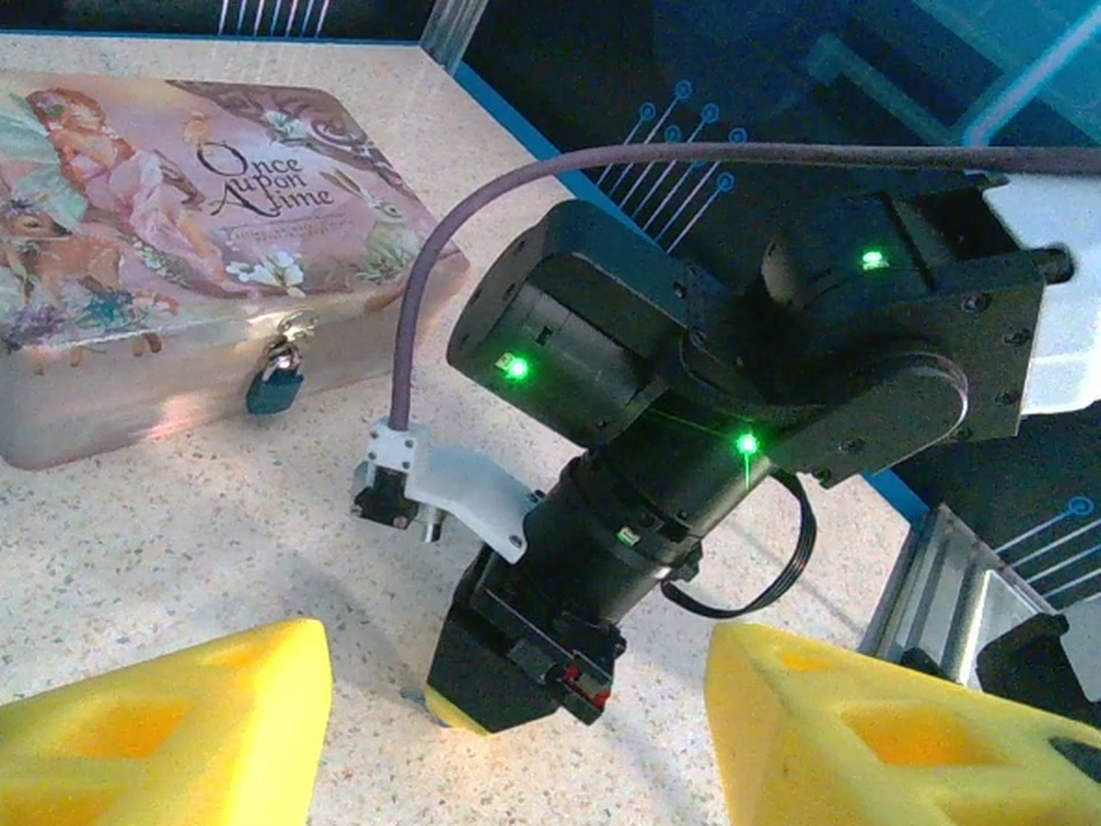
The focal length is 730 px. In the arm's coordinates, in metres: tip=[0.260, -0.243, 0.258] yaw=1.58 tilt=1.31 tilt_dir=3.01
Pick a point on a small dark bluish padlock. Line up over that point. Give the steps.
Small dark bluish padlock: at (275, 387)
Spot straight below the gripper: below the picture
Error right in the picture ≈ -0.035 m
Error up in the picture ≈ 0.221 m
Picture right, in the arm's axes = (cos(yaw), sin(yaw)) = (cos(1.58), sin(1.58)) = (-0.009, 1.000)
Picture up, in the arm's axes = (-sin(yaw), cos(yaw)) = (-1.000, -0.009)
Move = error right × picture right + error up × picture up = -0.035 × (-0.009, 1.000) + 0.221 × (-1.000, -0.009) = (-0.221, -0.037) m
Goal = tip + move = (0.260, -0.243) + (-0.221, -0.037) = (0.039, -0.280) m
Distance to move = √((-0.221)² + (-0.037)²) = 0.224 m
Already lined up (within 0.02 m)? 0.224 ≥ 0.02, so no
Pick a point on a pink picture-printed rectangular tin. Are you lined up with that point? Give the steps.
Pink picture-printed rectangular tin: at (116, 227)
Spot straight below the gripper: below the picture
Error right in the picture ≈ -0.125 m
Error up in the picture ≈ 0.236 m
Picture right, in the arm's axes = (cos(yaw), sin(yaw)) = (cos(1.58), sin(1.58)) = (-0.009, 1.000)
Picture up, in the arm's axes = (-sin(yaw), cos(yaw)) = (-1.000, -0.009)
Move = error right × picture right + error up × picture up = -0.125 × (-0.009, 1.000) + 0.236 × (-1.000, -0.009) = (-0.235, -0.127) m
Goal = tip + move = (0.260, -0.243) + (-0.235, -0.127) = (0.025, -0.370) m
Distance to move = √((-0.235)² + (-0.127)²) = 0.267 m
Lined up (within 0.02 m)? 0.267 ≥ 0.02, so no
